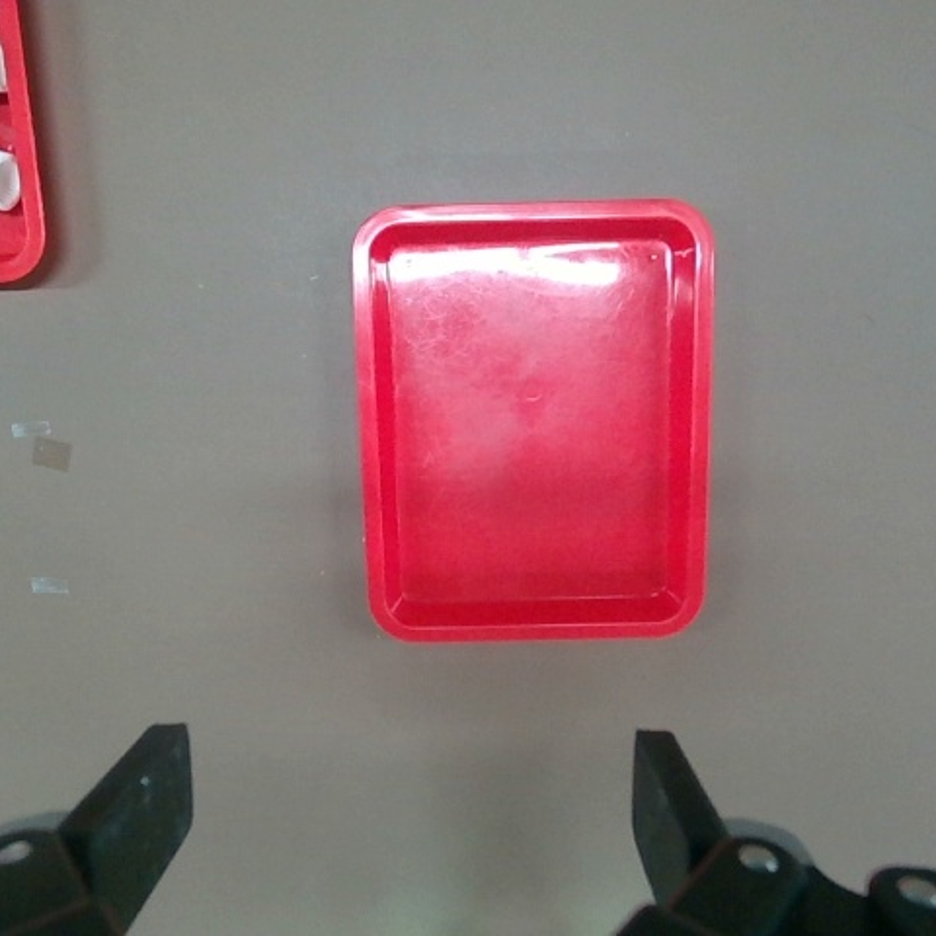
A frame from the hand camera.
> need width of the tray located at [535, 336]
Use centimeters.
26.0 centimeters
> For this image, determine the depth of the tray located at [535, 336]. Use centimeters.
58.3 centimeters
